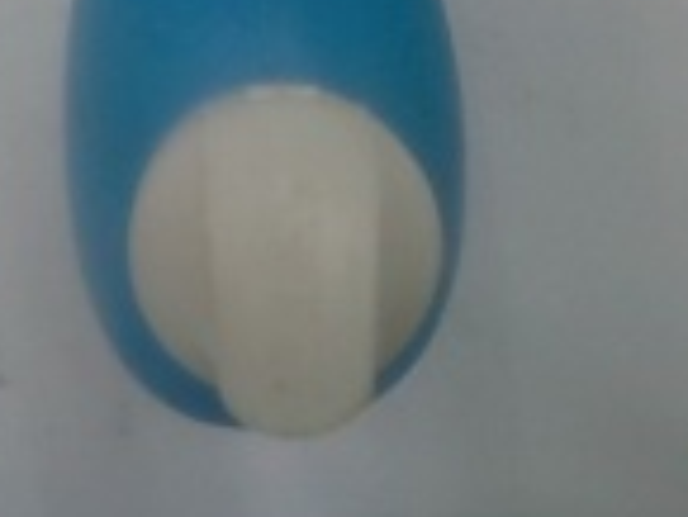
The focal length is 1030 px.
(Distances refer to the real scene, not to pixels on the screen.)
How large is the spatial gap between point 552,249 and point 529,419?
0.174 feet

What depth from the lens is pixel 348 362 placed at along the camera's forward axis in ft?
0.330

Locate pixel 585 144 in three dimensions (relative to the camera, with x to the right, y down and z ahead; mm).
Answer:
(67, -33, 307)

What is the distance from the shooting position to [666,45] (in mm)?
304

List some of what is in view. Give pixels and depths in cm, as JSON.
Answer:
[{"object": "upright blue bottle", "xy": [263, 68], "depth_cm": 11.4}]

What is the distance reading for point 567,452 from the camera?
331 millimetres

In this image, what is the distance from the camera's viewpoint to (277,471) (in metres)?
0.317

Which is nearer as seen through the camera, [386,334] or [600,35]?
[386,334]

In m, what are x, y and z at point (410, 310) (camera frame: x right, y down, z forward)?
(0.006, 0.005, 0.107)

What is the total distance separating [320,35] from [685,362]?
0.793ft

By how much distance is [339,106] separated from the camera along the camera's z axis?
108mm

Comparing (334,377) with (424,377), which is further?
(424,377)

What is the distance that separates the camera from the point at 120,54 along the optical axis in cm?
12.1

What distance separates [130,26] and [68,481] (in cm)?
21.7

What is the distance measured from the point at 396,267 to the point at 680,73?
0.748ft

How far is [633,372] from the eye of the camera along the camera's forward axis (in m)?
0.328

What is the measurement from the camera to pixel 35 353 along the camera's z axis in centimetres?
29.5
